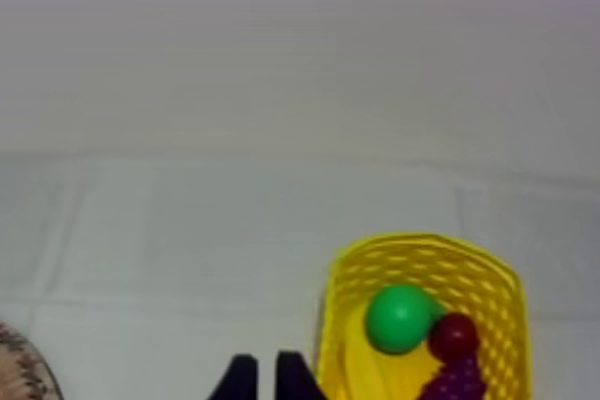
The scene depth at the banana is 44.5 cm.
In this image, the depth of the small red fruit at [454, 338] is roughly 45.0 cm.
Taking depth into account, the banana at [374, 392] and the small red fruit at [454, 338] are 8.8 cm apart.
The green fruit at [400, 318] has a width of 6.2 cm.
